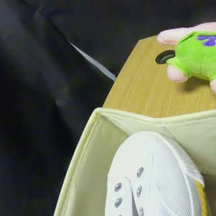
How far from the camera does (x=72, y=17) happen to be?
90.0cm

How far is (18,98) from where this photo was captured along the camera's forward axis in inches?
32.78

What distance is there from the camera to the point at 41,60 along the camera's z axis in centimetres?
90.1

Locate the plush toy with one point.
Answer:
(212,54)

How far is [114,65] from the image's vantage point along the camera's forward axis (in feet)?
3.62

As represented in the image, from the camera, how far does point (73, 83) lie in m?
0.99

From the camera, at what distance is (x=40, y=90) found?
0.89 metres

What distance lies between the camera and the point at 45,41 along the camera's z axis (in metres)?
0.91
